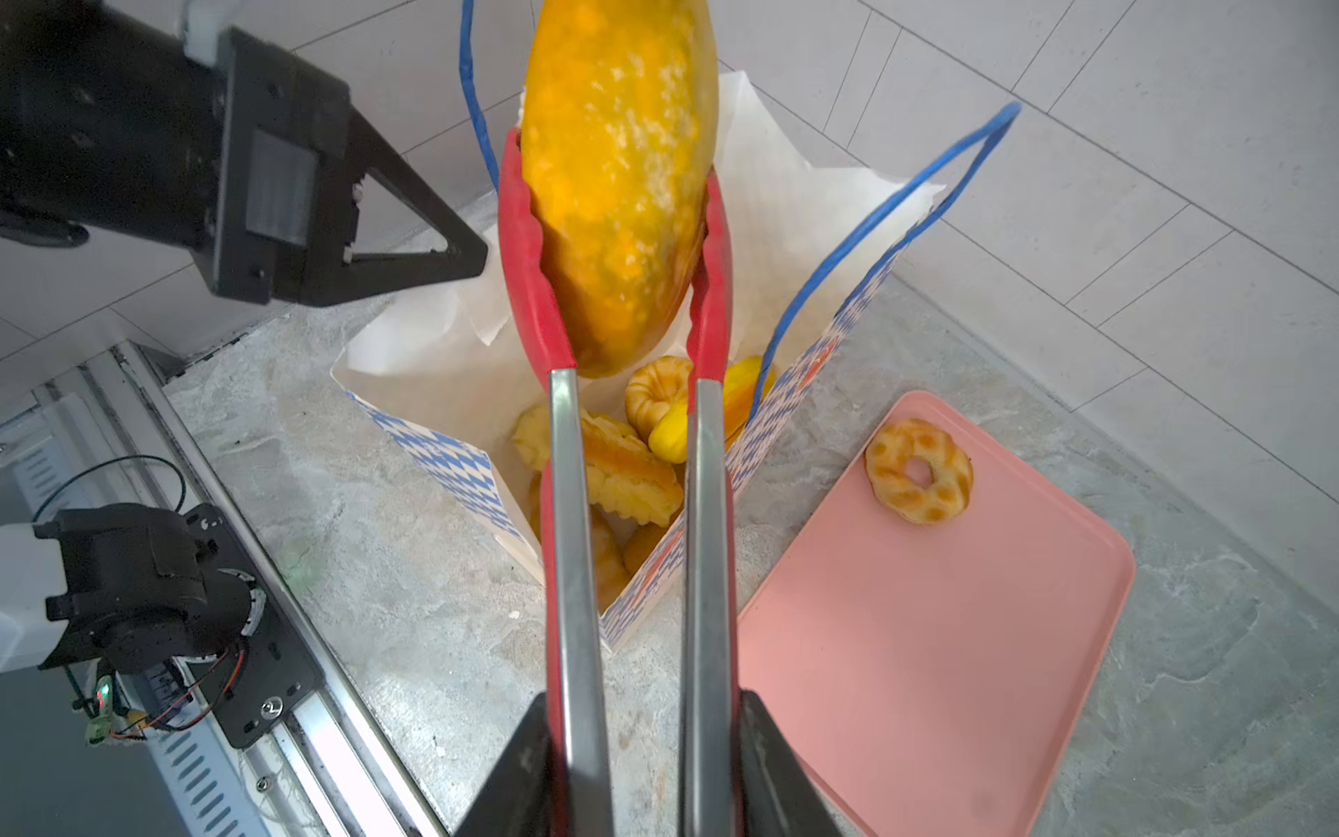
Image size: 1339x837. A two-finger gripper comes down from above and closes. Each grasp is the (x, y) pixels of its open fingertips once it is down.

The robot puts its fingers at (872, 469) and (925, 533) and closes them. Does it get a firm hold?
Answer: No

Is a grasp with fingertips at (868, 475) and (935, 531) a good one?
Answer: No

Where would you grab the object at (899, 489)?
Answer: [[858, 436], [912, 472]]

